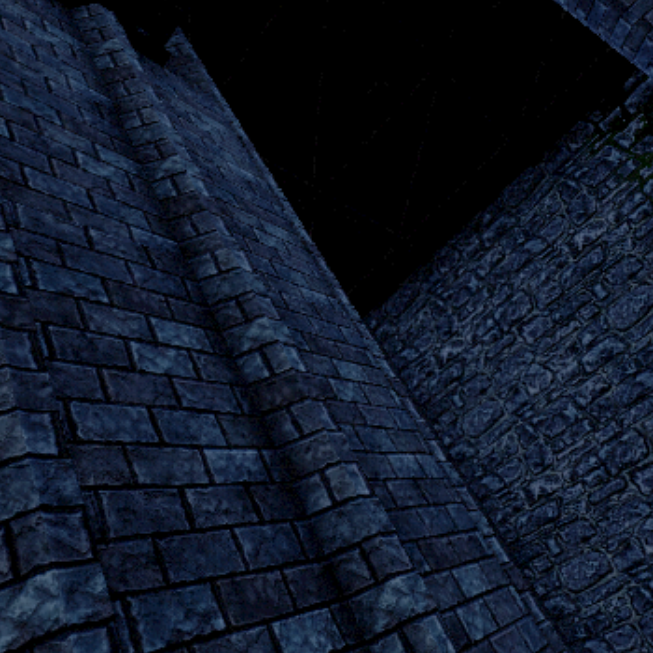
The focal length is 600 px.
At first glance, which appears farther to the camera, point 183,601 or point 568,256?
point 568,256

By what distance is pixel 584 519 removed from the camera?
1138 centimetres

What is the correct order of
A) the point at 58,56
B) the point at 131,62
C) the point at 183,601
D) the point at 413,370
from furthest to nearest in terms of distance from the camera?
the point at 413,370 > the point at 131,62 > the point at 58,56 > the point at 183,601

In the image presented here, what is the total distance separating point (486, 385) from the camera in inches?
511

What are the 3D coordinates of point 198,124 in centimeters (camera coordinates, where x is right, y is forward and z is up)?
(-116, 537, 177)

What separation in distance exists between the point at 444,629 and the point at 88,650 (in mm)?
1566

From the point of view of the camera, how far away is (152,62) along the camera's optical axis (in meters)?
5.61

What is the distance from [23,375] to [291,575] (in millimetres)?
1290

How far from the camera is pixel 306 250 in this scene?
5.16m

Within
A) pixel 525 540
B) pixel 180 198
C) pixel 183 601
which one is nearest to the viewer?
pixel 183 601

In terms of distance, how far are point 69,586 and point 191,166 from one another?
3.07 metres

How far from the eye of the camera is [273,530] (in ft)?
7.99

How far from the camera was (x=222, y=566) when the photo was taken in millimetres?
2104

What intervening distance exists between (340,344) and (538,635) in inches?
86.0

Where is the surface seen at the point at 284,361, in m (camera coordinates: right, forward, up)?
(-0.23, 3.13, -0.19)

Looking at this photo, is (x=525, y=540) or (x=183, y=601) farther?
(x=525, y=540)

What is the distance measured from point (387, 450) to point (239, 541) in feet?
5.27

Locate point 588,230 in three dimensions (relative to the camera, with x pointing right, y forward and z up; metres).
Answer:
(5.07, 12.40, 1.81)

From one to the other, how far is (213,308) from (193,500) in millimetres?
1326

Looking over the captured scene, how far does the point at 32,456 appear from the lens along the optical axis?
183 centimetres

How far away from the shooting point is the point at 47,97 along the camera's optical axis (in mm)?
3633

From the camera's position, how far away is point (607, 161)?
1247cm

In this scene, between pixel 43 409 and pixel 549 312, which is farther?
pixel 549 312
